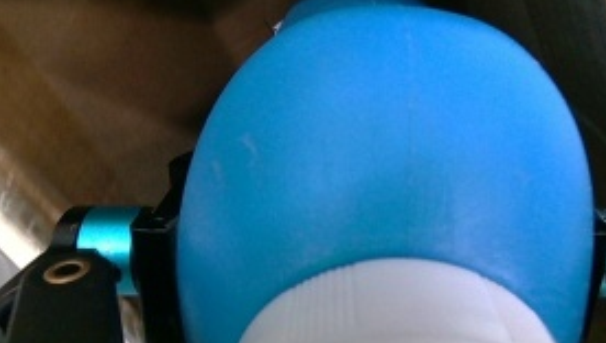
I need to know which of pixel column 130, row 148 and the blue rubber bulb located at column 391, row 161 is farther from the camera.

The farther one is pixel column 130, row 148.

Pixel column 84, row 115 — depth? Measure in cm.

Looks like 10.9 cm.

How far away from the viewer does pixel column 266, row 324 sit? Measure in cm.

Its depth is about 6.2 cm.

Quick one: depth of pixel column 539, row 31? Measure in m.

Approximately 0.092 m.

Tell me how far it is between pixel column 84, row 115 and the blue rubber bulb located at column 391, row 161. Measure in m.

It comes to 0.076 m.

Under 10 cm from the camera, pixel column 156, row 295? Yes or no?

Yes

